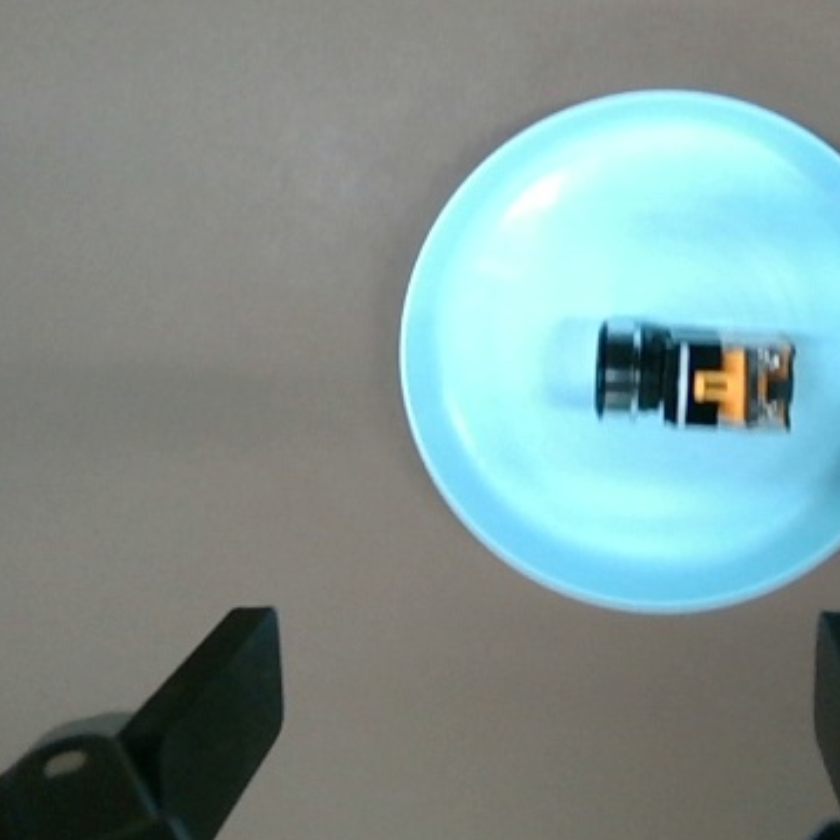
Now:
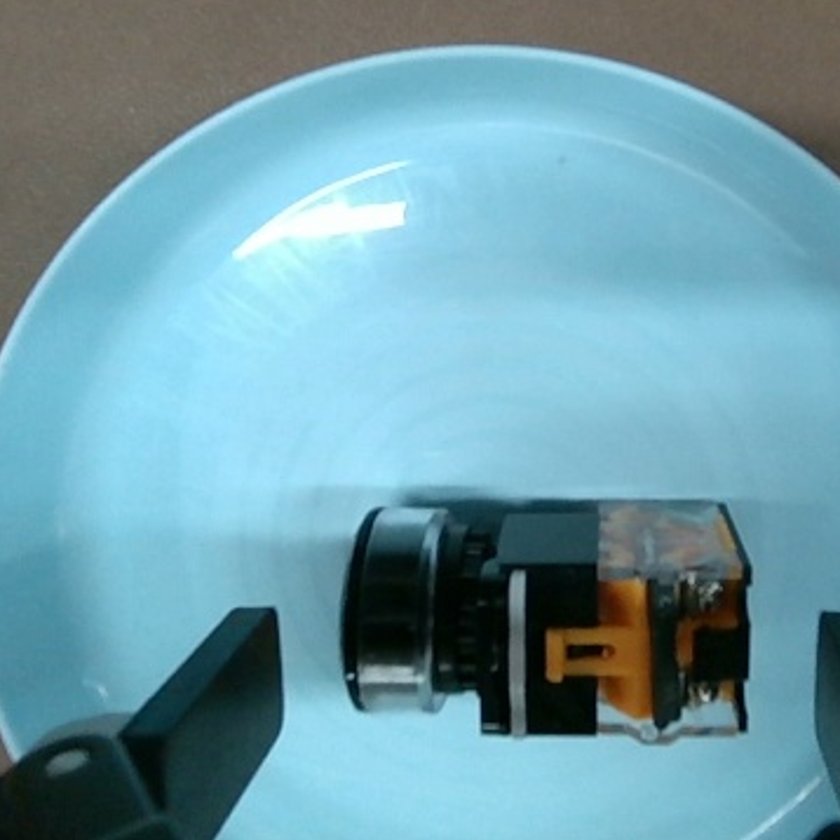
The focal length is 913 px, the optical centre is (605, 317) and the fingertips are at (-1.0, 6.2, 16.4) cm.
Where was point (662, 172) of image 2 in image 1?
[757, 159]
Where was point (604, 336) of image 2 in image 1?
[722, 242]
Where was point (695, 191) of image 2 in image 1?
[775, 168]
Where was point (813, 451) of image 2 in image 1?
[830, 310]
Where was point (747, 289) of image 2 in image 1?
[800, 223]
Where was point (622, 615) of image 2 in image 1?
[733, 367]
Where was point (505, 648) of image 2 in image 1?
[677, 381]
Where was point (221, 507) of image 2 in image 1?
[521, 323]
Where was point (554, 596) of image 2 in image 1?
[701, 355]
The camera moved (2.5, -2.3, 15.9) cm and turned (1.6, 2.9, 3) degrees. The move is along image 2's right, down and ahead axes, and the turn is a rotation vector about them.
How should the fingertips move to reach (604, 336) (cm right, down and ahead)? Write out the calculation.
Match in image 1: (722, 242)
Lens distortion: small
With the camera's turn undone = (722, 242) rotated by (-1.6, -2.9, -3) degrees = (672, 263)
Shift in y = 263 - 336 = -73 px
Pixels from centre = 263 - 317 = -54 px
Depth = (focal length * move down - pixels from centre * move ahead) / shift = (913 * (-2.3) - (-54) * 15.9) / (-73) = (-2099.9 - (-858.6)) / (-73) = -1241.3 / (-73) = 17.0 cm
Right of the camera = (x - centre x) * depth / focal length = (604 - 605) * 17.0 / 913 = 0.0 cm
Down from the camera = (y - centre y) * depth / focal length = (336 - 317) * 17.0 / 913 = 0.4 cm
Offset = (right, down, depth) - fingertips = (0.0, 0.4, 17.0) - (-1.0, 6.2, 16.4) = (1.0, -5.8, 0.6) cm
Between the fingers? no
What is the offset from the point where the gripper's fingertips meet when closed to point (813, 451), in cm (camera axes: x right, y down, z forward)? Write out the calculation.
Match in image 1: (830, 310)
Lens distortion: small
With the camera's turn undone = (830, 310) rotated by (-1.6, -2.9, -3) degrees = (782, 325)
Shift in y = 325 - 451 = -126 px
Pixels from centre = 325 - 317 = 8 px
Depth = (focal length * move down - pixels from centre * move ahead) / shift = (913 * (-2.3) - 8 * 15.9) / (-126) = (-2099.9 - 127.2) / (-126) = -2227.1 / (-126) = 17.7 cm
Right of the camera = (x - centre x) * depth / focal length = (813 - 605) * 17.7 / 913 = 4.0 cm
Down from the camera = (y - centre y) * depth / focal length = (451 - 317) * 17.7 / 913 = 2.6 cm
Offset = (right, down, depth) - fingertips = (4.0, 2.6, 17.7) - (-1.0, 6.2, 16.4) = (5.0, -3.6, 1.3) cm
Between the fingers? no
